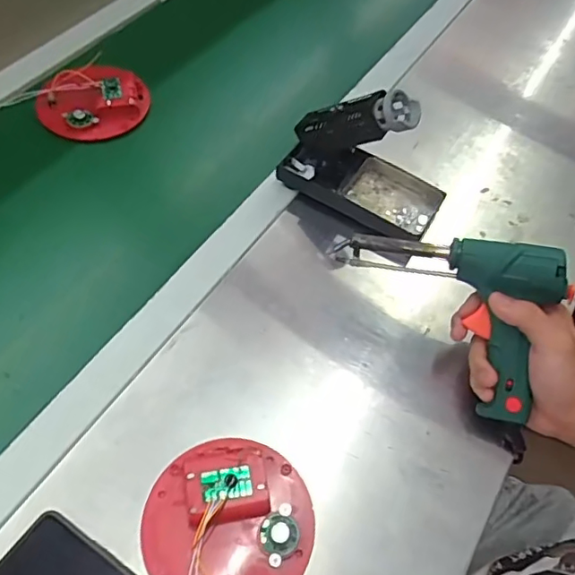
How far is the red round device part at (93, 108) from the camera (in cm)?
62.3
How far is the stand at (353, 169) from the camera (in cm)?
53.0
